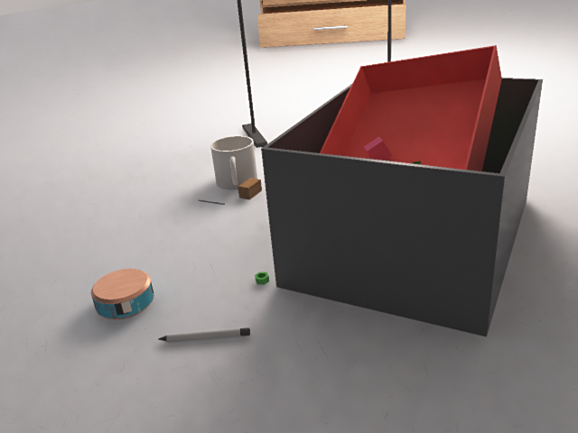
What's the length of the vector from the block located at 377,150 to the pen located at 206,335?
35.7 cm
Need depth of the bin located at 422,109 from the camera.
88.0 cm
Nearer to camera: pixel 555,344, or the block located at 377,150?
pixel 555,344
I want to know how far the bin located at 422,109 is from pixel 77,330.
61.5 cm
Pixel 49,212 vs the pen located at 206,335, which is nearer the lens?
the pen located at 206,335
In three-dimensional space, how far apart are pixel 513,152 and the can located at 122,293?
54.5 cm
